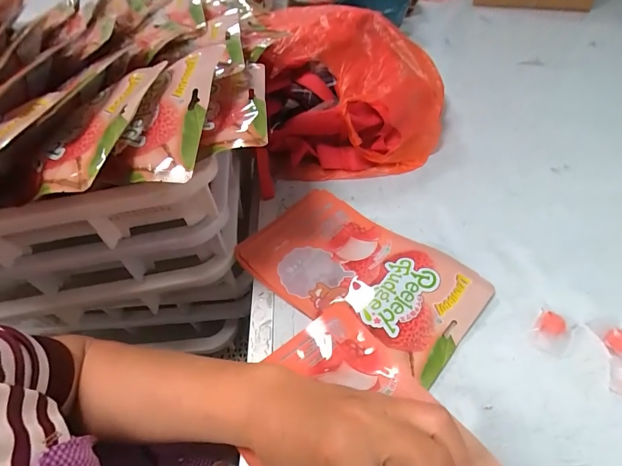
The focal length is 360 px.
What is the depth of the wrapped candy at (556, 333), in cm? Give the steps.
Edge pixels: (558, 313), (543, 352)
Physical span ≈ 4.1 cm
Span in pixels = √((558 - 543)² + (352 - 313)²) = 42 px
Distance = focal length · physical span / span in pixels = 360 · 4.1 / 42 = 35.1 cm
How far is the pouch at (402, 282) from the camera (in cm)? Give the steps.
Edge pixels: (253, 233), (453, 354)
Physical span ≈ 26.7 cm
Span in pixels = √((453 - 253)² + (354 - 233)²) = 234 px
Distance = focal length · physical span / span in pixels = 360 · 26.7 / 234 = 41.1 cm
